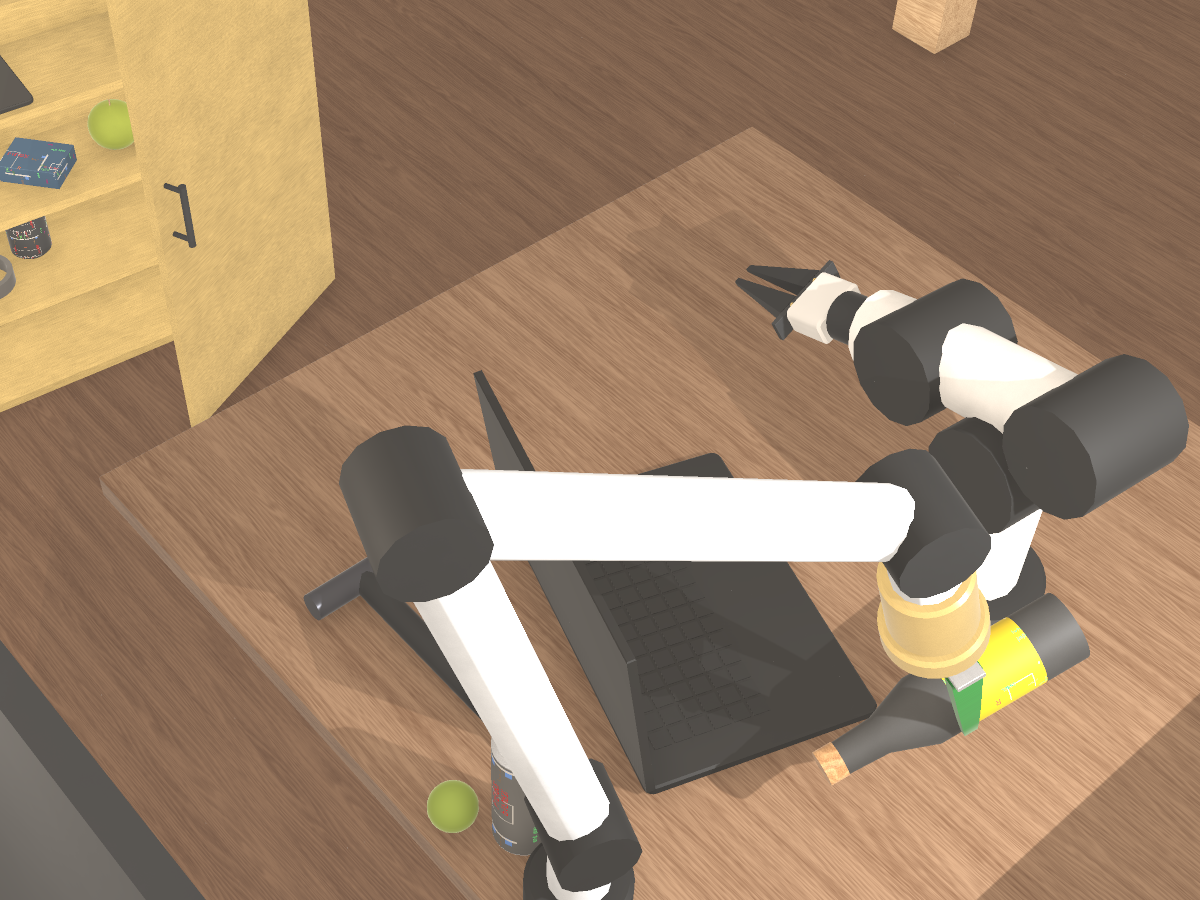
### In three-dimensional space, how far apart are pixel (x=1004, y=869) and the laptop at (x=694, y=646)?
About 1.1 feet.

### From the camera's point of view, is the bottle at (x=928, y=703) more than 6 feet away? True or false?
False.

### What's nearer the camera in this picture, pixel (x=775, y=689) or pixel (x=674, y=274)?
Pixel (x=775, y=689).

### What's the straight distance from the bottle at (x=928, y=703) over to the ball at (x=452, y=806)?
About 1.3 feet.

